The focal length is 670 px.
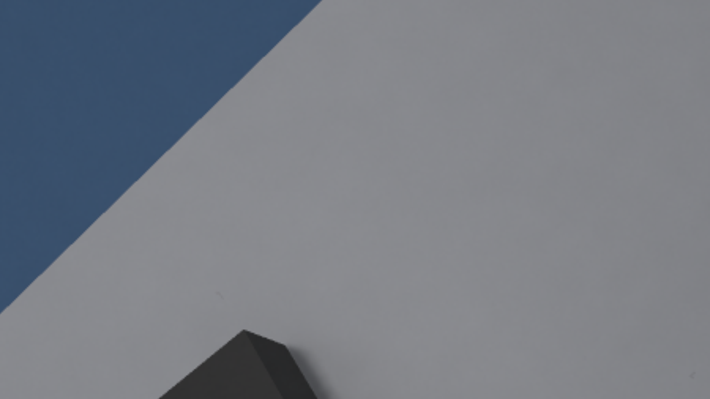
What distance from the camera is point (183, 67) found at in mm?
258

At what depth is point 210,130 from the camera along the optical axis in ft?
0.78

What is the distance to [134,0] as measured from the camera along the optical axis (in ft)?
0.93

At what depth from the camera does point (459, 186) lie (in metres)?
0.20

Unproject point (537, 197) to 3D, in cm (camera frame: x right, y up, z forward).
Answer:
(5.1, 0.0, 18.5)

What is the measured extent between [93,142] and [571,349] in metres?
0.19

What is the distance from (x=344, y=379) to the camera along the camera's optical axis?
0.612 ft

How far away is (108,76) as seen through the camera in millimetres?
272

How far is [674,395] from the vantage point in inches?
6.10

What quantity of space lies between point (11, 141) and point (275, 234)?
0.453ft

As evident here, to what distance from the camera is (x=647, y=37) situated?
7.51 inches

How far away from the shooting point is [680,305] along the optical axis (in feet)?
0.53

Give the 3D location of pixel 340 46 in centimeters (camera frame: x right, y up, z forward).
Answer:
(-0.5, 5.2, 23.1)

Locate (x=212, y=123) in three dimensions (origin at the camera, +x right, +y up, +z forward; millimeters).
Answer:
(-51, 27, 240)
